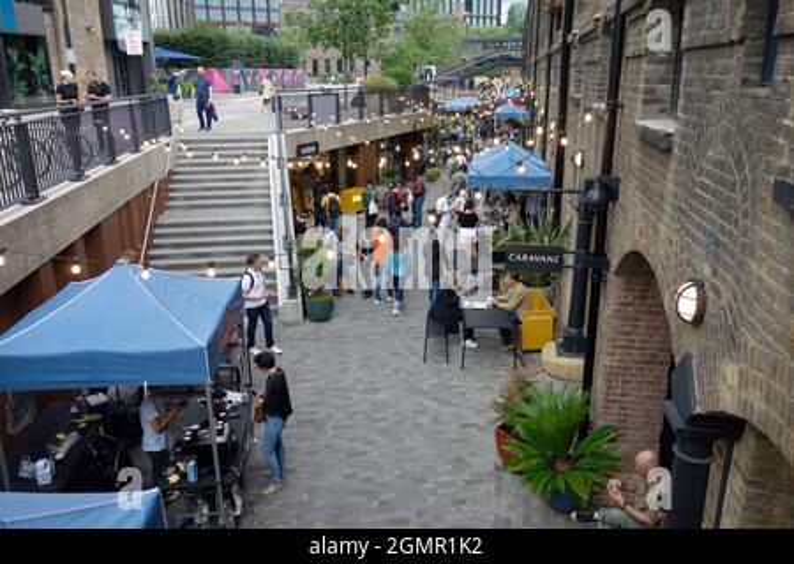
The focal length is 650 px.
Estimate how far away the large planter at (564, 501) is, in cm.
684.4
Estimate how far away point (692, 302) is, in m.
3.97
